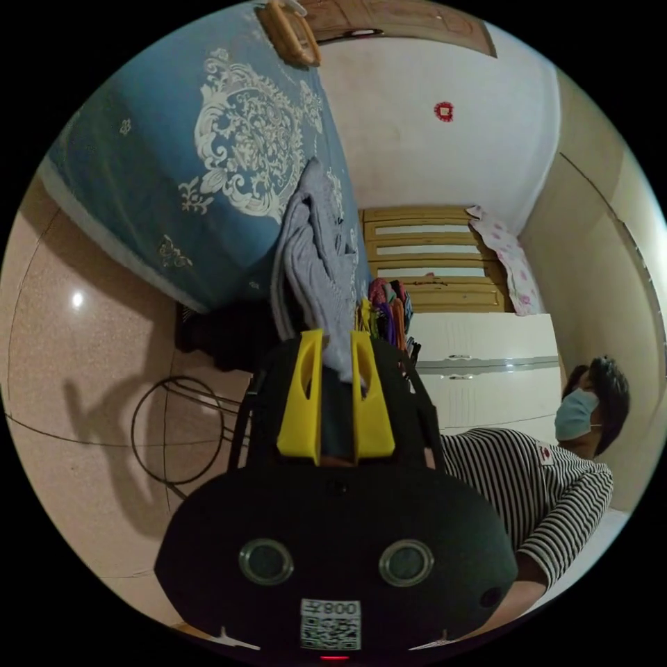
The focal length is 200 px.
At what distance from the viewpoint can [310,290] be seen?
1.209 ft

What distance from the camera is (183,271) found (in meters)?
0.35

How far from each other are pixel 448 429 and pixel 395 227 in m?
2.94

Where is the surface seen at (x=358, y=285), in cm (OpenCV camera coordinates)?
(15.7, -38.0, 134.8)

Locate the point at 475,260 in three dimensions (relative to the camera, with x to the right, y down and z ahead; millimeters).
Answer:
(1992, -1128, 2249)

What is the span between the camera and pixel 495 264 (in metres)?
2.14

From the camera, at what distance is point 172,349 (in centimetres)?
64.4

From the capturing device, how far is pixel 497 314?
1.90m

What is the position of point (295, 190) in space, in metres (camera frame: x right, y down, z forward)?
(-0.108, -0.394, 0.419)

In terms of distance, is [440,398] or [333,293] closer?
[333,293]

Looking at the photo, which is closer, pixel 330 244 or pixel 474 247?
pixel 330 244

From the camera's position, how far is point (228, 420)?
37.02 inches

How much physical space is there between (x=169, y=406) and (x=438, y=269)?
3.00 metres

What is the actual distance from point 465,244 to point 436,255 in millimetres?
558

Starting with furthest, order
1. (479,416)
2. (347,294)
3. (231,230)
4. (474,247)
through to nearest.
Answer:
(474,247) → (479,416) → (347,294) → (231,230)

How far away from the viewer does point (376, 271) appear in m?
2.61

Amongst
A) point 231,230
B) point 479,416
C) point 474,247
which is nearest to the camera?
point 231,230

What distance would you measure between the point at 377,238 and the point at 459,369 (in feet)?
7.34

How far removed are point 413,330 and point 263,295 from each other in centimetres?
196.7

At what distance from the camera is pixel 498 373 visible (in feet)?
5.59

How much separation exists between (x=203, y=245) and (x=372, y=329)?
0.97 meters

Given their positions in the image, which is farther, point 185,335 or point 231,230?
point 185,335

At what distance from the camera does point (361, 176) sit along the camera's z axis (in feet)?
7.84
